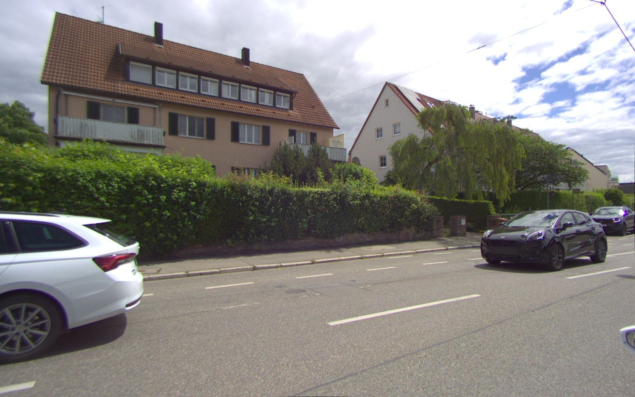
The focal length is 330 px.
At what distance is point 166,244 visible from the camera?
9.03 m

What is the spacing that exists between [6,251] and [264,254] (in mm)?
7052

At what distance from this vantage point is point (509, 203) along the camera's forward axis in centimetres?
2352

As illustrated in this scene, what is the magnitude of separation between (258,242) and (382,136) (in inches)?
1009

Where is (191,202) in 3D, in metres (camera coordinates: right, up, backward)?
(-3.63, -0.05, -9.24)

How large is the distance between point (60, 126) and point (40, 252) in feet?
47.3

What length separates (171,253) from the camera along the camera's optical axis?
942 centimetres

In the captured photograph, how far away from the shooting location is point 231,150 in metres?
21.0

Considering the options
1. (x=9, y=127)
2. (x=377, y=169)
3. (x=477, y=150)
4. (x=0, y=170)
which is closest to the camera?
(x=0, y=170)

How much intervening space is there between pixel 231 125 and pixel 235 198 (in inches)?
484

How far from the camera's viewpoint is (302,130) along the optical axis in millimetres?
24285

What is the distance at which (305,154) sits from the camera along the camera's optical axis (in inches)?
713

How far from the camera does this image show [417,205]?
14.7m

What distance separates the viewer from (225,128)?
2088 cm

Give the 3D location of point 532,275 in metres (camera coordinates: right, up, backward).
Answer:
(4.64, -1.56, -7.10)

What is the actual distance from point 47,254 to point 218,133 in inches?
719

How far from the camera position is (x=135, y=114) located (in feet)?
59.2

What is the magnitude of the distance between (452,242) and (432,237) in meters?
1.30

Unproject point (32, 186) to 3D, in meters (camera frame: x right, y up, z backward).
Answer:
(-6.57, 0.32, -7.46)

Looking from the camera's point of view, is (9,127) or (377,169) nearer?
(377,169)

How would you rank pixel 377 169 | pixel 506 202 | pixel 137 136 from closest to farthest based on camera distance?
1. pixel 137 136
2. pixel 506 202
3. pixel 377 169

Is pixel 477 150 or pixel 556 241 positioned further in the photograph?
pixel 477 150

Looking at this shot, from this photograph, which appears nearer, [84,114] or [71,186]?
[71,186]
